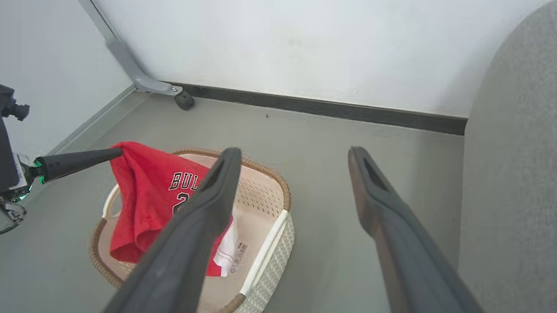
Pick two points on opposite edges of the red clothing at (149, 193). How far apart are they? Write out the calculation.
Real span ~ 13.7 cm
Edges: (128, 261), (163, 152)
Span in pixels = sqrt((163 - 128)**2 + (261 - 152)**2) = 114 px
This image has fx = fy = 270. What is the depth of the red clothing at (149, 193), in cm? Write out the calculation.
Depth = focal length * real span / span in pixels = 270 * 13.7 / 114 = 32.4 cm
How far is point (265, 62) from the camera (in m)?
0.674
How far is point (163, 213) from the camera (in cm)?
32.4
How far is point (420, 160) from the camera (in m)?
0.564
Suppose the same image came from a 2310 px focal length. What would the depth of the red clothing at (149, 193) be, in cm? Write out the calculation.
Depth = focal length * real span / span in pixels = 2310 * 13.7 / 114 = 277.6 cm
